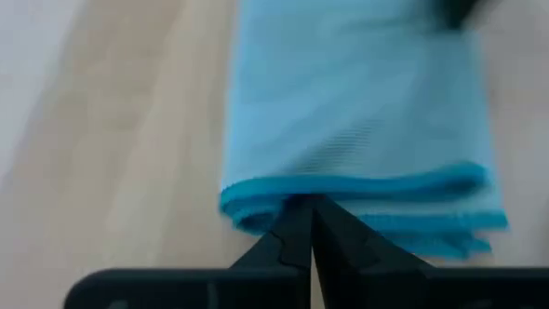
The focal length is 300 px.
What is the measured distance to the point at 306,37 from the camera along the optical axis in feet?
0.448

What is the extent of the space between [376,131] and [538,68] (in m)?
0.090

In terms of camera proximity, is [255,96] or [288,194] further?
[255,96]

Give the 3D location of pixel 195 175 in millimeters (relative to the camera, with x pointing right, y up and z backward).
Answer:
(-31, -8, -122)

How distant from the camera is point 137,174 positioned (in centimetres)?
12.2

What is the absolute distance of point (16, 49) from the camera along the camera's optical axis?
140 millimetres

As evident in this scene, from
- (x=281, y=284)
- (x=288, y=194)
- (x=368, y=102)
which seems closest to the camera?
(x=281, y=284)

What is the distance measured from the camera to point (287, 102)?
0.411ft

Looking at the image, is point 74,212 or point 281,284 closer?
point 281,284

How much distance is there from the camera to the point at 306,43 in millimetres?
135

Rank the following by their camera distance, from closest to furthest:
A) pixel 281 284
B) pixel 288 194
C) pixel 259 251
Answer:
pixel 281 284, pixel 259 251, pixel 288 194

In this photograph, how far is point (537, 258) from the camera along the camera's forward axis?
0.111m

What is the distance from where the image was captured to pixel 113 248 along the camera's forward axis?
11.3 cm

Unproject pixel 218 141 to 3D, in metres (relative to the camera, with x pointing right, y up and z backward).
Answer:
(-0.023, 0.006, -0.126)

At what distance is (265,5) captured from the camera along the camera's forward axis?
14.1 cm

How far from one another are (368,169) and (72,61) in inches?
5.45

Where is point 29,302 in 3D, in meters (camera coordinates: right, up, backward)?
(-0.087, -0.052, -0.108)

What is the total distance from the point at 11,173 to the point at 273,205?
10.7 cm

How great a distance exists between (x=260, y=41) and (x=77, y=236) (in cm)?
10.8

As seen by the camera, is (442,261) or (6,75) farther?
(6,75)

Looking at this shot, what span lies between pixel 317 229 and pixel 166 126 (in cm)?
7.9

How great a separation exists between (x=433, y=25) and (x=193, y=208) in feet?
0.436

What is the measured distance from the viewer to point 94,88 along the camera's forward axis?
13.4 centimetres
